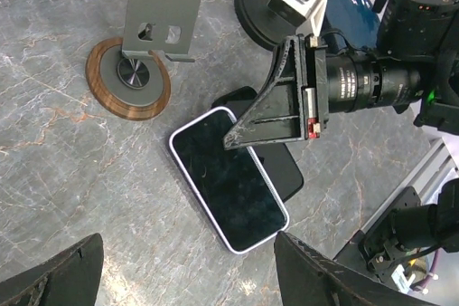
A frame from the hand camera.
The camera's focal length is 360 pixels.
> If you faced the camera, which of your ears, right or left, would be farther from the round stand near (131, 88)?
Left
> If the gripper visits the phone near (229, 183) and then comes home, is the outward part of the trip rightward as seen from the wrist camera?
Yes
